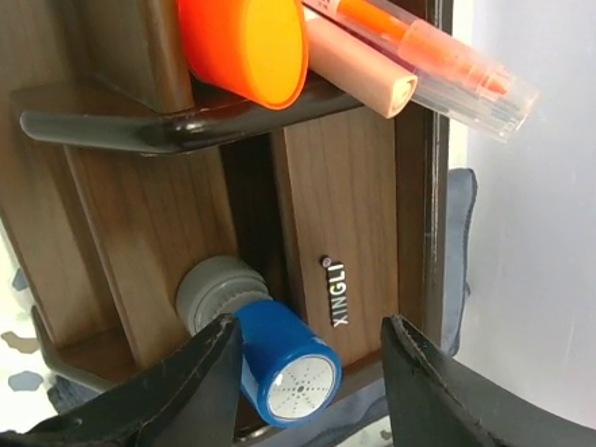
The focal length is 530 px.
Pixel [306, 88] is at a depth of 5 inches.
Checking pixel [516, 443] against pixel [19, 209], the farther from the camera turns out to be pixel [19, 209].
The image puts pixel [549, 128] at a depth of 14 inches.
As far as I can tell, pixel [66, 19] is 7 inches from the camera.
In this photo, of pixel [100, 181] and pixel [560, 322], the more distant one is pixel [560, 322].
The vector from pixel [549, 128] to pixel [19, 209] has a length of 13 inches.
